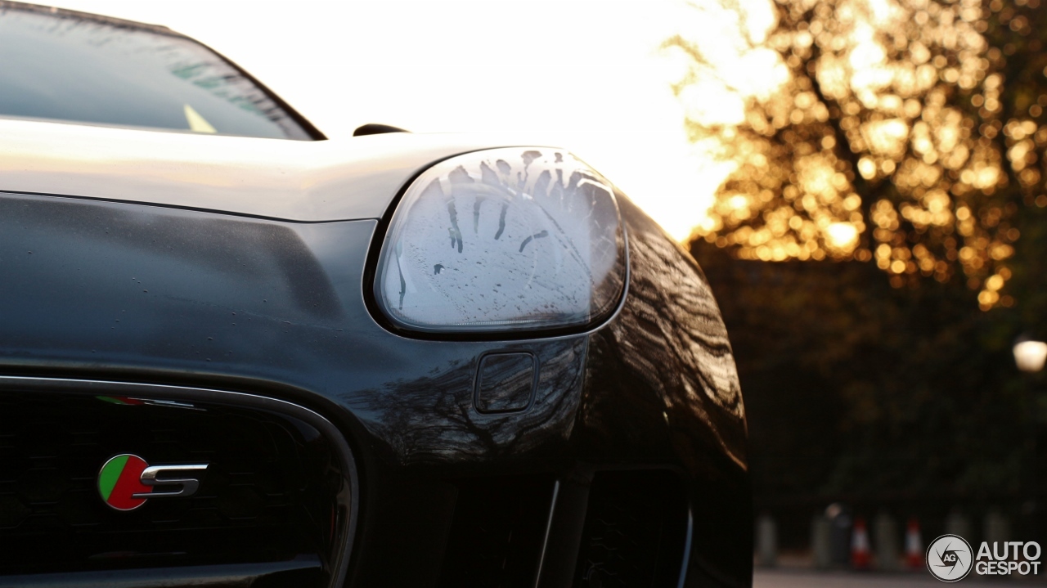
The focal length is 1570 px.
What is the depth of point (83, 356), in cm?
168.5
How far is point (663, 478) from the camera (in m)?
1.925
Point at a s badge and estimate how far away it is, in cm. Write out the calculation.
Pixel: (144, 482)
Edge pixels: (98, 483), (199, 478)
Size in the image = sqrt((199 - 98)**2 + (483 - 478)**2) = 101 px
Actual size ~ 11.1 cm
Distance from the camera = focal length * actual size / size in the image = 1570 * 11.1 / 101 = 172.5 cm
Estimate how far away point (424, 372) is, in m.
1.791
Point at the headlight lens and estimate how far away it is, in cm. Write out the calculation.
Pixel: (503, 245)
Edge pixels: (379, 264), (620, 228)
Size in the image = sqrt((620 - 379)**2 + (264 - 228)**2) = 244 px
Actual size ~ 30.3 cm
Distance from the camera = focal length * actual size / size in the image = 1570 * 30.3 / 244 = 195.0 cm
